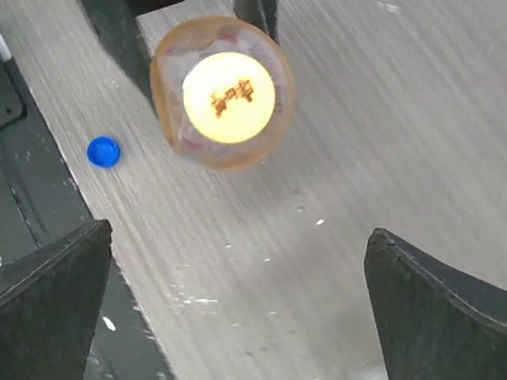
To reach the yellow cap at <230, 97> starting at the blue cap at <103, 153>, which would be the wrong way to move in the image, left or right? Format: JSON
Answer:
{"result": "left"}
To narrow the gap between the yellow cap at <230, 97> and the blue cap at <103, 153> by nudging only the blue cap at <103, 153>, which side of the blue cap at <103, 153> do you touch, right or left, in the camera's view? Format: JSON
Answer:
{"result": "left"}
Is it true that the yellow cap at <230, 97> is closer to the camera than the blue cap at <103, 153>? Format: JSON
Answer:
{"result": "yes"}
